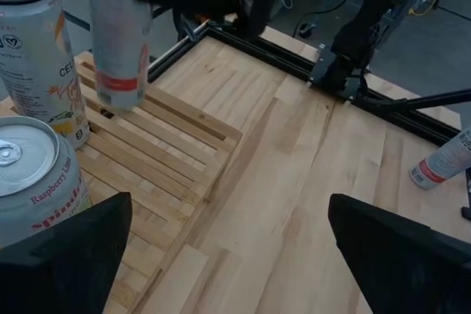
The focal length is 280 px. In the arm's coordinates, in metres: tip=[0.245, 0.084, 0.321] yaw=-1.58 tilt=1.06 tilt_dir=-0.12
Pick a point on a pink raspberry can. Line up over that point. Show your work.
Pink raspberry can: pixel (12, 178)
Where the gripper would land: below the image
Offset right in the image ≈ -0.107 m
Offset up in the image ≈ 0.029 m
Image right, in the arm's axes = (cos(yaw), sin(yaw)) = (cos(-1.58), sin(-1.58)) = (-0.009, -1.000)
Image up, in the arm's axes = (-sin(yaw), cos(yaw)) = (1.000, -0.009)
Move = offset right × image right + offset up × image up = -0.107 × (-0.009, -1.000) + 0.029 × (1.000, -0.009) = (0.030, 0.107) m
Goal = tip + move = (0.245, 0.084) + (0.030, 0.107) = (0.275, 0.191) m
Distance to move = √(0.030² + 0.107²) = 0.111 m
Lined up before the move (within 0.02 m)? 0.111 ≥ 0.02, so no
